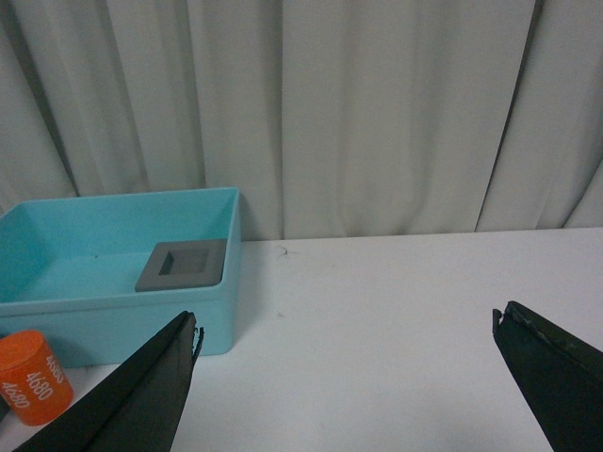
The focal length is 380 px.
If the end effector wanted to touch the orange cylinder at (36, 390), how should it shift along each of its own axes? It's 24.6 cm left, 22.0 cm down and 13.9 cm forward in the gripper's frame.
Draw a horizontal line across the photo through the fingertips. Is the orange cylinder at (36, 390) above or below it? In the photo, the orange cylinder at (36, 390) is below the fingertips.
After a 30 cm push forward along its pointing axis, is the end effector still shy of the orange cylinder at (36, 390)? No.
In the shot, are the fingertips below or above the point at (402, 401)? The fingertips appear above the point at (402, 401) in the shot.
